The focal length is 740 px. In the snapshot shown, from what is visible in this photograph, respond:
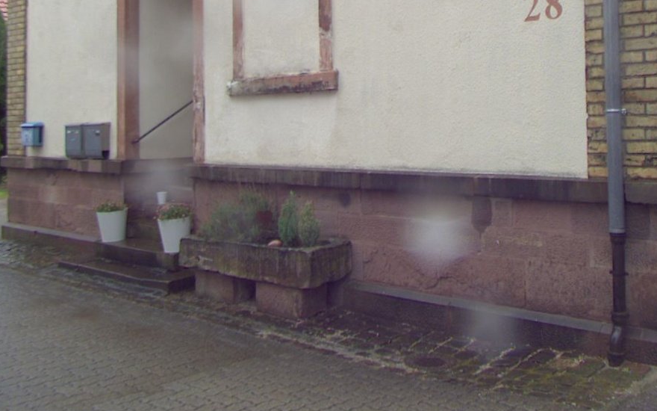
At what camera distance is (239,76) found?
287 inches

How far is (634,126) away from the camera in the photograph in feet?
15.5

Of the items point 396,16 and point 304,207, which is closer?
point 396,16

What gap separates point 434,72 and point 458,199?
987 millimetres

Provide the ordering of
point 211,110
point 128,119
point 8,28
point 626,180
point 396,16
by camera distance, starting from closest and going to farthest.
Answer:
point 626,180 → point 396,16 → point 211,110 → point 128,119 → point 8,28

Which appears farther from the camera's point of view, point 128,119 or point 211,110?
point 128,119

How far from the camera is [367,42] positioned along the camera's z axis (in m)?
6.23

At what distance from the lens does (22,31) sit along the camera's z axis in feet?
33.8

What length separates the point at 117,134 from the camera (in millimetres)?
8903

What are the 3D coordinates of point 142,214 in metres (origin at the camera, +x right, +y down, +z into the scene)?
(-2.22, 0.09, 9.01)

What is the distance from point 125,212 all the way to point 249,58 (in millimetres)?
2534

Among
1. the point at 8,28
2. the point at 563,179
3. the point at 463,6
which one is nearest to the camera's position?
the point at 563,179

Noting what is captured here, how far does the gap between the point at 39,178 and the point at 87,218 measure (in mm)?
1350

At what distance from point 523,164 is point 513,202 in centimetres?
28

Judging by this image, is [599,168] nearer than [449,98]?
Yes

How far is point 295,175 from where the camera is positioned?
267 inches

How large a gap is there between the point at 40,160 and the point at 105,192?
4.81ft

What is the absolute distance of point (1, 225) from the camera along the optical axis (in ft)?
35.3

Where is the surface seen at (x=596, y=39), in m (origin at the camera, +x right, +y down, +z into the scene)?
(1.79, -1.06, 4.80)

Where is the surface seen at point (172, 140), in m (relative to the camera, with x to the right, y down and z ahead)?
(-1.94, -0.78, 9.30)

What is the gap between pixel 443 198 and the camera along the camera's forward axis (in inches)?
228

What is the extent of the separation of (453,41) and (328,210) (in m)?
1.87

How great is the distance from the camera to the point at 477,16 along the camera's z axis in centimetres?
549
